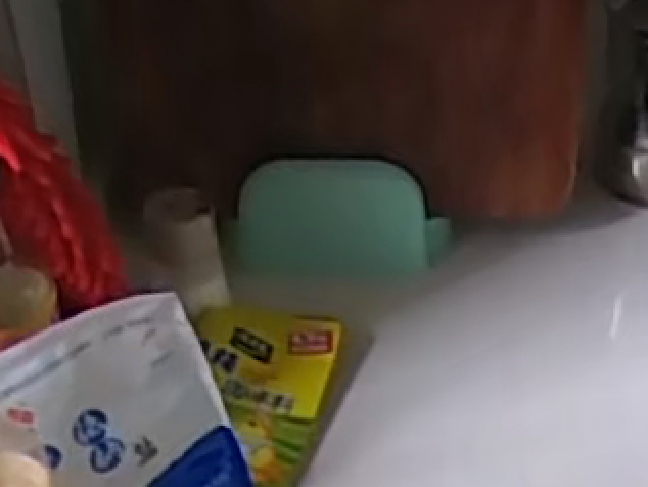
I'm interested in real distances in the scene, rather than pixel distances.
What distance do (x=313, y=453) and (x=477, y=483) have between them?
0.373 ft

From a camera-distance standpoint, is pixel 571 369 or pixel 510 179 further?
pixel 510 179

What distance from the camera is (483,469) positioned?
850 millimetres

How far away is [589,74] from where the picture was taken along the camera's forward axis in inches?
41.71

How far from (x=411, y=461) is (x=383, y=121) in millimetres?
305

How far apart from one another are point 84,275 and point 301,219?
28.9 cm

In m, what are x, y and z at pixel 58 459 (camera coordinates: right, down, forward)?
(-0.146, 0.120, 0.704)

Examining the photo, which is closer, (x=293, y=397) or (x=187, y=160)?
(x=293, y=397)

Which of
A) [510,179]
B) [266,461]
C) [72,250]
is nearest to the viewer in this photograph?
[72,250]

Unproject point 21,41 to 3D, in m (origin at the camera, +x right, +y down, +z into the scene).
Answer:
(-0.211, -0.141, 0.902)

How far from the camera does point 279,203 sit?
1009 millimetres

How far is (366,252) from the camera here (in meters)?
1.03

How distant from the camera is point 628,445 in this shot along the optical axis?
0.86 m

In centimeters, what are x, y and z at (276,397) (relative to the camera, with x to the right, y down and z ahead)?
(-3.2, 10.6, 86.0)

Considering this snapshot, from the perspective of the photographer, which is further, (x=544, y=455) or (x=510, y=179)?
(x=510, y=179)

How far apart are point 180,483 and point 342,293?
0.26 metres

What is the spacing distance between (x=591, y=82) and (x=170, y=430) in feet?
1.71

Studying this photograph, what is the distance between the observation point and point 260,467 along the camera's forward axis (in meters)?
0.82

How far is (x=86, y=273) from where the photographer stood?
2.483ft

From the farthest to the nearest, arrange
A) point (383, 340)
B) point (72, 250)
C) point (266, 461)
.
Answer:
1. point (383, 340)
2. point (266, 461)
3. point (72, 250)

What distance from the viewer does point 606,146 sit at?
1126 millimetres

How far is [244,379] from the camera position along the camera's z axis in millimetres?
868

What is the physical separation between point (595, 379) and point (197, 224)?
1.008 ft
